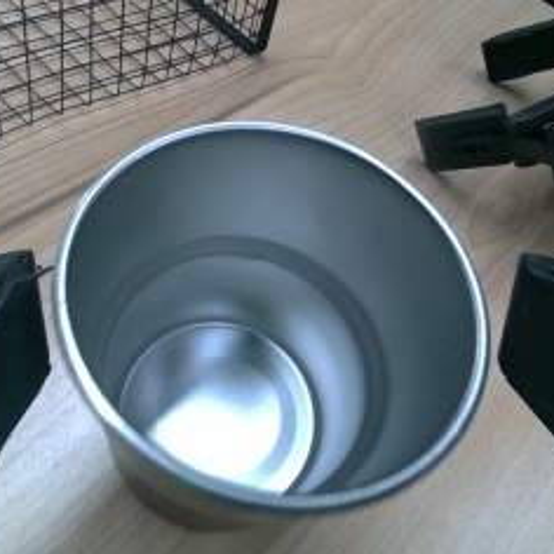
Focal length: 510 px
Query: Wider than 0.041 metres? I mean the steel cup at (273, 318). True or false?
Result: true
Query: i need the depth for the steel cup at (273, 318)
Report lengths in m. Number only.
Result: 0.147
